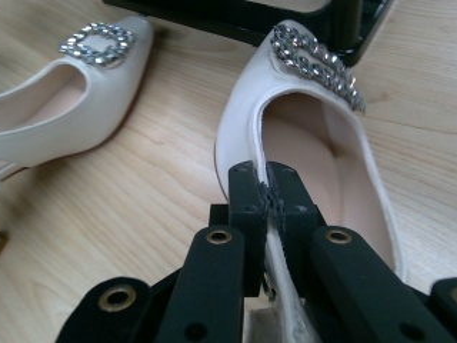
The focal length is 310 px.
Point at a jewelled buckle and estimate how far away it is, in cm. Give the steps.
Position in the image: (297, 47)
Endpoints: (274, 34), (356, 88)
Size in the image = √((356 − 274)² + (88 − 34)²) = 98 px
Real size ≈ 5.3 cm
Depth = focal length × real size / size in the image = 310 × 5.3 / 98 = 16.8 cm
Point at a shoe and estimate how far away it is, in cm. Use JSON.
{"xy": [43, 110], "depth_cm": 25.1}
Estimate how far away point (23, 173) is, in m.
0.254
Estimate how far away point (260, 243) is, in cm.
7.9
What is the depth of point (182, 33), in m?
0.265
